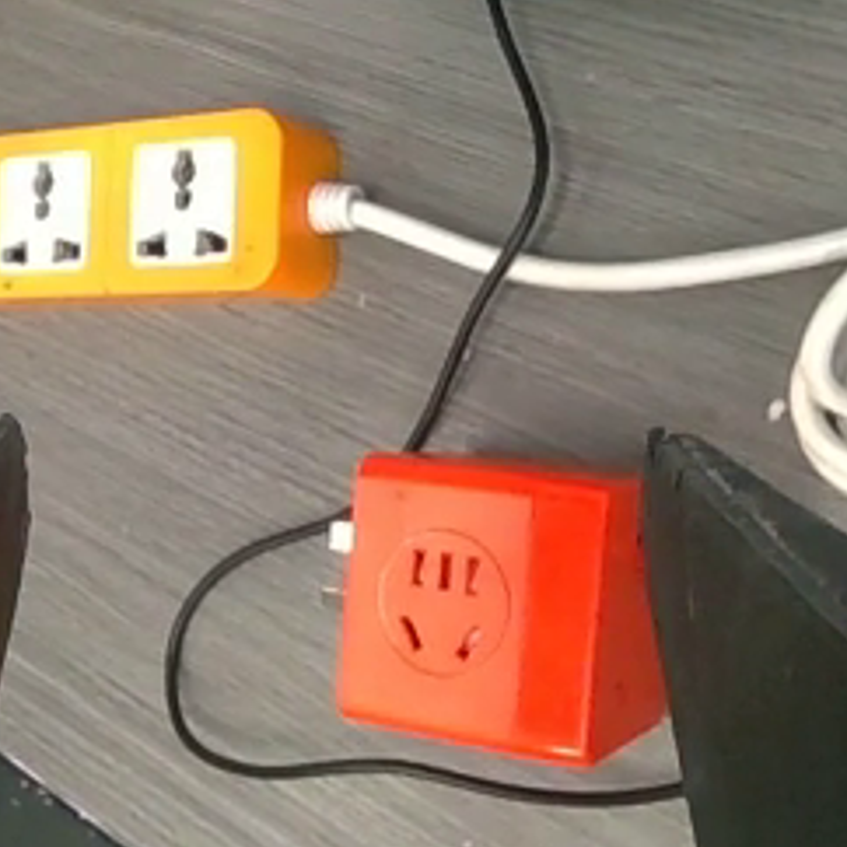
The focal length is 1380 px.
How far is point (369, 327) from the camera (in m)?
0.376
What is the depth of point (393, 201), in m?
0.376
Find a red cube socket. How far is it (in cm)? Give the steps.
Position in the image: (502, 607)
Endpoints: (494, 753), (521, 464)
Size in the image = sqrt((521 - 494)^2 + (753 - 464)^2) = 290 px
Physical size: about 6.0 cm
Depth = focal length * physical size / size in the image = 1380 * 6.0 / 290 = 28.6 cm
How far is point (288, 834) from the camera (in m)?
0.373
